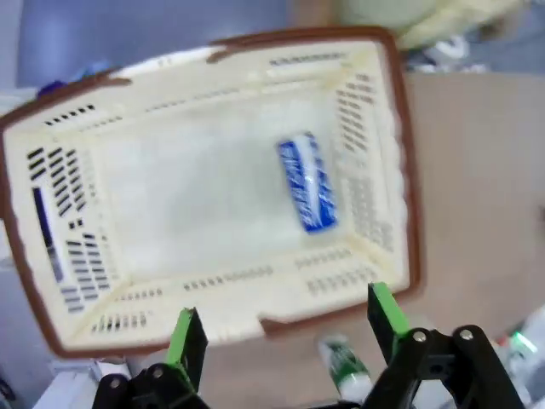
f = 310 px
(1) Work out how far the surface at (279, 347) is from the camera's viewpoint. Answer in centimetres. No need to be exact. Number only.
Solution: 47
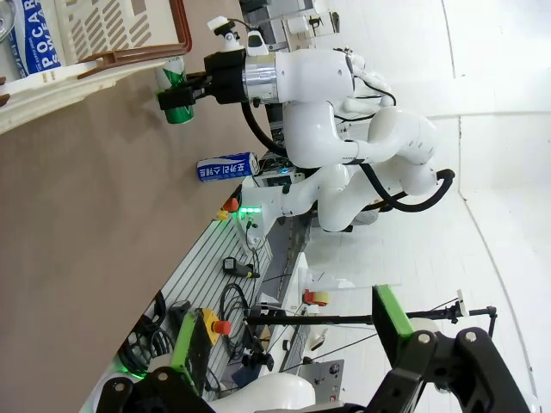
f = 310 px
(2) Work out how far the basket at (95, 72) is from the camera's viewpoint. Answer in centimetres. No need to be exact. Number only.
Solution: 18
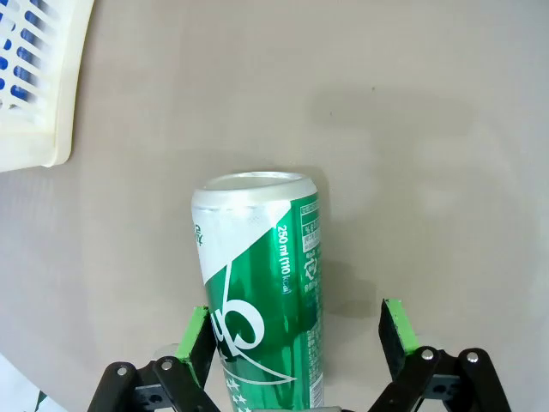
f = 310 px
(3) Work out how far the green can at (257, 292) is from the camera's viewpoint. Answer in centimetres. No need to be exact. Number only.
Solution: 11
